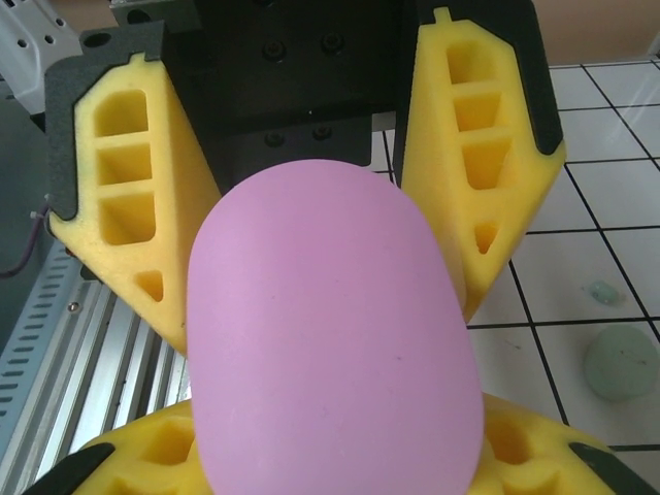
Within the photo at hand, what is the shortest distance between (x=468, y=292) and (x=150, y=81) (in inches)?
3.13

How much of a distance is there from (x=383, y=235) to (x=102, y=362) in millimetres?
363

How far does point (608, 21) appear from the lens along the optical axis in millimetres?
619

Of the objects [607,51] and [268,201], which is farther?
[607,51]

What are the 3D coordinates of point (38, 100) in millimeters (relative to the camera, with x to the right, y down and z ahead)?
(-224, -116, 310)

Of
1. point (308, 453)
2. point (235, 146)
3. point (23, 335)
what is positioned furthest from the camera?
point (23, 335)

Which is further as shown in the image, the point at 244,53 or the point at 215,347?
the point at 244,53

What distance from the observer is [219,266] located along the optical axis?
6.3 cm

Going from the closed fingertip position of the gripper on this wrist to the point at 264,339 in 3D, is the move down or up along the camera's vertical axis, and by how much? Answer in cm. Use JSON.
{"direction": "up", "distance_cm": 2.2}

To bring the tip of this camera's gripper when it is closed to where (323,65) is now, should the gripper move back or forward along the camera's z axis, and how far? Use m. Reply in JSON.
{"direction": "forward", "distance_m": 0.024}

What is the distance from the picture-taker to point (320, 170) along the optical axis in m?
0.068

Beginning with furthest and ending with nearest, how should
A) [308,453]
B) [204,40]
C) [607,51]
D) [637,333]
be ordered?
[607,51] > [637,333] > [204,40] > [308,453]

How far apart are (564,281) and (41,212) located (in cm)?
54.4

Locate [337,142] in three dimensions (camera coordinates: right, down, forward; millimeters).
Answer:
(3, -36, 134)

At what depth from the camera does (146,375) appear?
341 millimetres

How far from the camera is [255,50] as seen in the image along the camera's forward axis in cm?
11.1

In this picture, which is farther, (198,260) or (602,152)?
(602,152)

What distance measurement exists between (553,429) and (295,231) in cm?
5.3

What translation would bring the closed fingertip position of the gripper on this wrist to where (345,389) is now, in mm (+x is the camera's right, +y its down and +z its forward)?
(0, -17, -40)

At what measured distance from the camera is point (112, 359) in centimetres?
34.9

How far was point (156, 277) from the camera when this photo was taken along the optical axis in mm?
80

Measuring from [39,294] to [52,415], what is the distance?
0.417ft

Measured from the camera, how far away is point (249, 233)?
2.51 inches

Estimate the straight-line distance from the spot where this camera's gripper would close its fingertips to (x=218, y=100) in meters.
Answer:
0.091

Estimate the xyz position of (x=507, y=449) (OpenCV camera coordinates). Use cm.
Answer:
(2.7, 3.0, 6.2)

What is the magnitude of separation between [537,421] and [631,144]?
546 millimetres

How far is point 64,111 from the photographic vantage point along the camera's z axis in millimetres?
86
